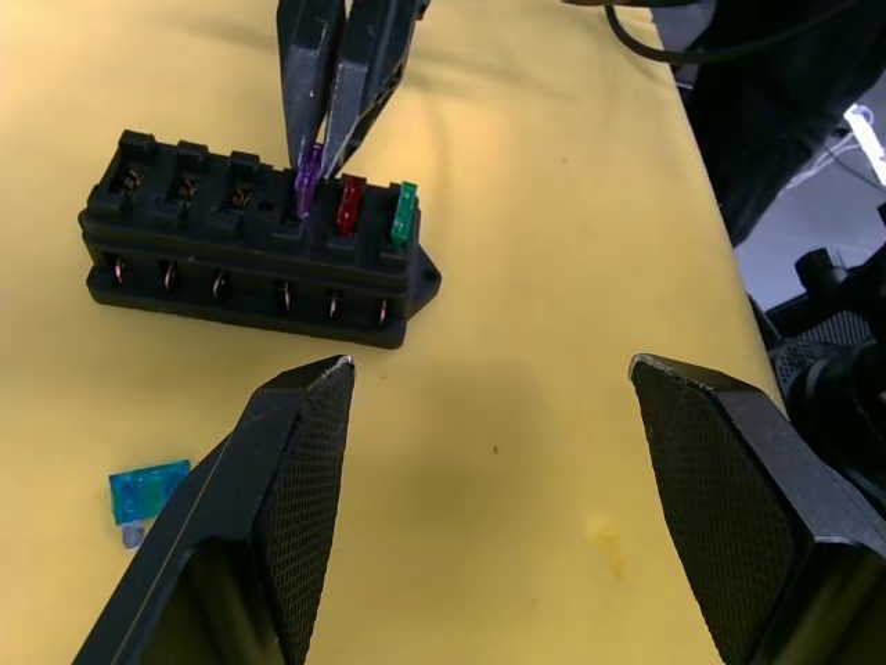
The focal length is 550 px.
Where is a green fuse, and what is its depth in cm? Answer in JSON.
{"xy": [403, 214], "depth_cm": 15.8}
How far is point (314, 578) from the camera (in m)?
0.076
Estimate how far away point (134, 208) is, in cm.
15.1
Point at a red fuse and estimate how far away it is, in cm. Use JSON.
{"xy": [350, 205], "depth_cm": 15.5}
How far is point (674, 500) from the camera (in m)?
0.085
